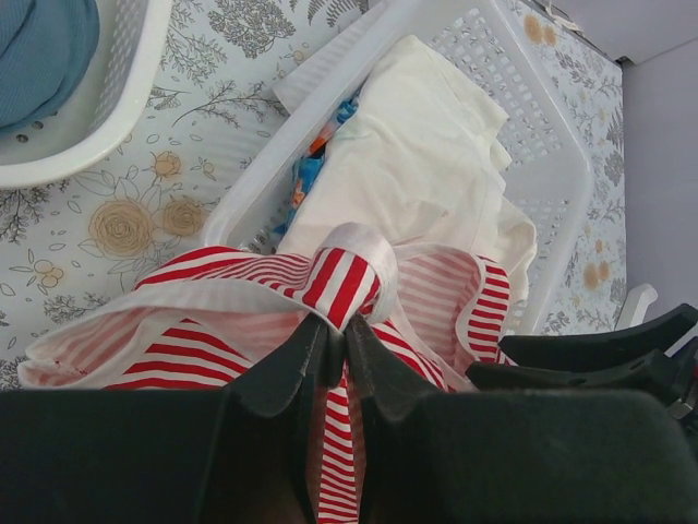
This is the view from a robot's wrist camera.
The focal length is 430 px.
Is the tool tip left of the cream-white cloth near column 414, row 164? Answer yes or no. yes
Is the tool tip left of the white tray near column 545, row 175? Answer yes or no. yes
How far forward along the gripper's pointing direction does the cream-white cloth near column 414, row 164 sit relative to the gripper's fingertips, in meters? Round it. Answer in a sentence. The gripper's remaining advance to be level with the cream-white cloth near column 414, row 164 is 0.23 m.
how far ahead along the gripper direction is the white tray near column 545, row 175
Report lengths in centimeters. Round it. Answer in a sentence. Only counting the approach direction, the white tray near column 545, row 175 is forward of the fingertip plane by 28 cm.
